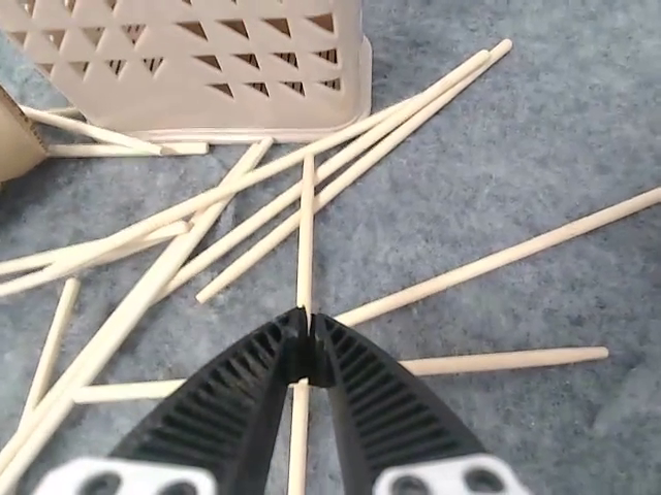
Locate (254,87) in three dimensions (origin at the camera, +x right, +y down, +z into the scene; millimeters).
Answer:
(-38, -70, 203)

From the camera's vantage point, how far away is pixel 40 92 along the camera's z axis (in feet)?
0.844

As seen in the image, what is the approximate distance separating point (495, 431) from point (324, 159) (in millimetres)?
137

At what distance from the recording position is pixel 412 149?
0.220 meters

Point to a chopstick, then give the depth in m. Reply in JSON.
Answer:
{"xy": [306, 227], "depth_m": 0.200}

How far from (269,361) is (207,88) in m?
0.138

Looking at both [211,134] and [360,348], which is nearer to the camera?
[360,348]

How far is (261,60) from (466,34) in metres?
0.125

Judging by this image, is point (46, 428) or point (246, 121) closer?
point (46, 428)

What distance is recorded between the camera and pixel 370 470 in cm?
8.0

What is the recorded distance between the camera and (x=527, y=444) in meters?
0.163

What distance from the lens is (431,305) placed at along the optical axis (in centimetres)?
18.7

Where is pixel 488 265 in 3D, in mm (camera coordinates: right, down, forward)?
(60, 7, 191)

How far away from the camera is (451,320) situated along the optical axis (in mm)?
184

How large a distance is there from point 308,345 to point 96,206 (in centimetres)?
15.1

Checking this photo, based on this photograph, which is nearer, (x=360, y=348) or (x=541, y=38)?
(x=360, y=348)

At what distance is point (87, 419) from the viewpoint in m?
0.183

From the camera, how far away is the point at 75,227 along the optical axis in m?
0.220
